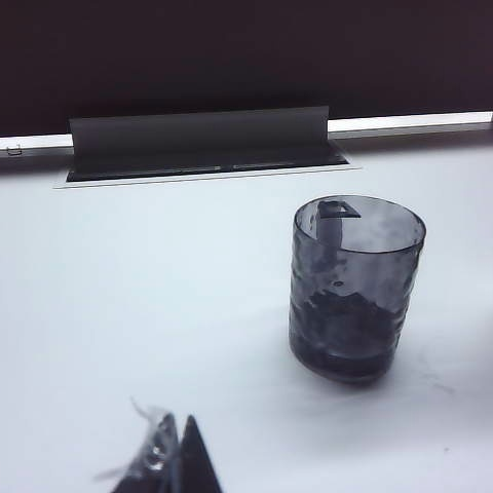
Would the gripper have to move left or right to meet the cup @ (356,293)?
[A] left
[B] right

B

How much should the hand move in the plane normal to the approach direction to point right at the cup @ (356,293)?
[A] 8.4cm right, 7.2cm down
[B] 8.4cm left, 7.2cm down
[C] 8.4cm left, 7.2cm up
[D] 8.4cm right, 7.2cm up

A

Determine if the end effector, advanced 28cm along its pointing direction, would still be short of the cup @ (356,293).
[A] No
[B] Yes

A

